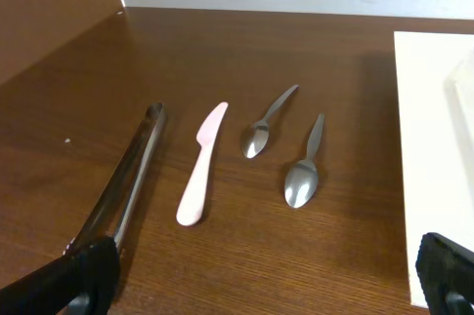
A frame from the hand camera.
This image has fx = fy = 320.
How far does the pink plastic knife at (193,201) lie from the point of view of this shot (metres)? roughly 0.276 m
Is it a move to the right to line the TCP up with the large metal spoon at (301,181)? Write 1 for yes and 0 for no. 1
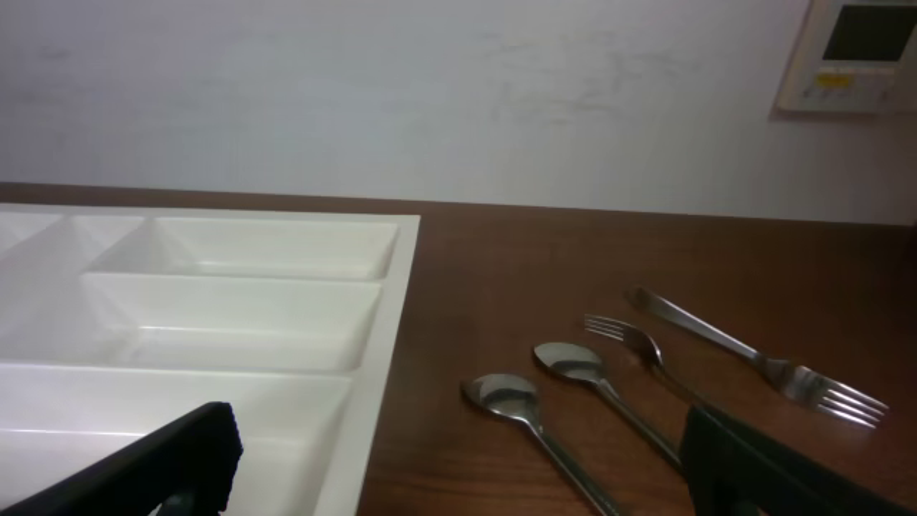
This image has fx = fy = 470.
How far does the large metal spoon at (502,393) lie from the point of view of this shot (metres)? roughly 0.326 m
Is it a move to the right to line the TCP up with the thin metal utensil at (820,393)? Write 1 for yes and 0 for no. 1
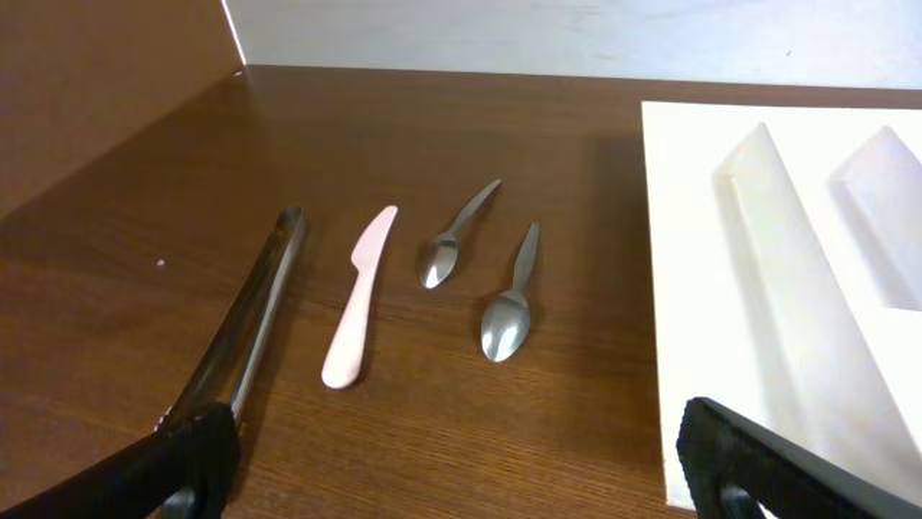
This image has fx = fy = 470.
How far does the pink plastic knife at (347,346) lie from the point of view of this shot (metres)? roughly 0.280 m
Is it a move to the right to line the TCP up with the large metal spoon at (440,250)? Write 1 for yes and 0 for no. 0
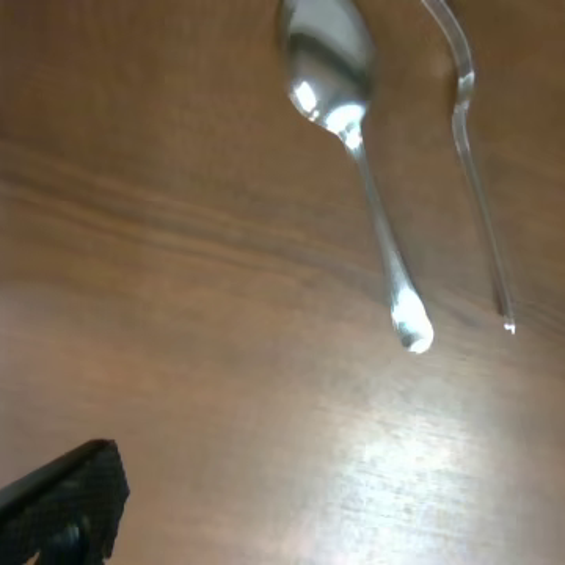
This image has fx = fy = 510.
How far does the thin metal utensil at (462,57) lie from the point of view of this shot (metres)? roughly 0.244 m
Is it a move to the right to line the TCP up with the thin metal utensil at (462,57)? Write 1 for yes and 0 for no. 1
